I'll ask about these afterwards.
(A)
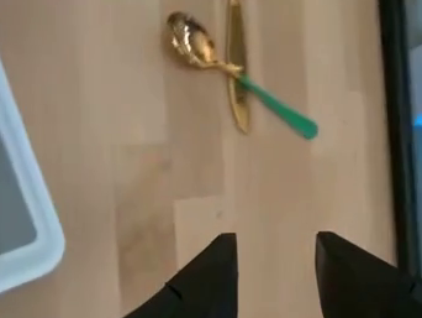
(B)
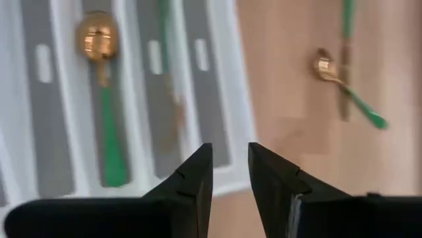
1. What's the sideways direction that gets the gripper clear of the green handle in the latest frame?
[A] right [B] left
[A]
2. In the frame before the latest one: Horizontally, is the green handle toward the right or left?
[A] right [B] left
[A]
